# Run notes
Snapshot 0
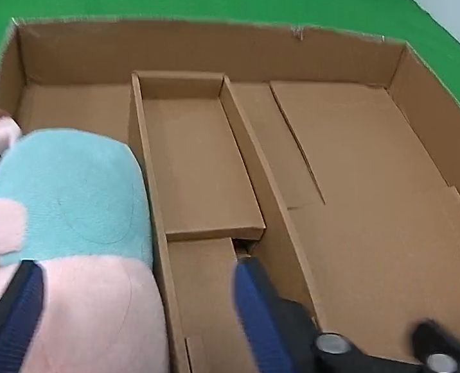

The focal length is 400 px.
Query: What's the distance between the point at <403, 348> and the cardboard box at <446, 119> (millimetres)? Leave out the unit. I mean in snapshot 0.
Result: 261
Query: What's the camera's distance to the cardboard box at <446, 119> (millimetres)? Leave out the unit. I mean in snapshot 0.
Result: 403
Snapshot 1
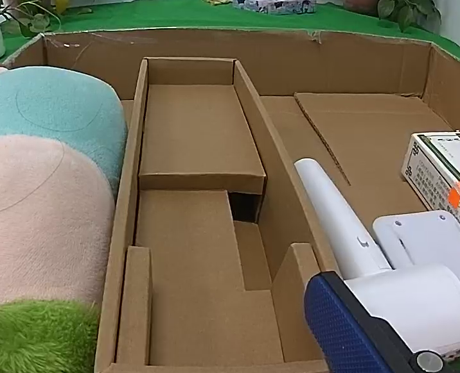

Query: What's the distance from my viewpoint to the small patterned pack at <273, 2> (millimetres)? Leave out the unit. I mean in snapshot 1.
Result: 880
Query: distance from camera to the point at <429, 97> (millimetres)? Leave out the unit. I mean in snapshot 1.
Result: 456
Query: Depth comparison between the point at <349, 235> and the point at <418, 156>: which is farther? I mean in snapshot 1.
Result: point at <418, 156>
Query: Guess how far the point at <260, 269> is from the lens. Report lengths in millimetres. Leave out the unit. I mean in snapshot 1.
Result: 232
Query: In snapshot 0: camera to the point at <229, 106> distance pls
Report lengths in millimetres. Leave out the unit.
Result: 319
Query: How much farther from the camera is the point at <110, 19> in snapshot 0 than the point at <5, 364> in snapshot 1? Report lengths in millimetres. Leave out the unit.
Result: 251
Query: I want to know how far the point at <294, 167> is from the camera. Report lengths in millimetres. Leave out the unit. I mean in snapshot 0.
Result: 370
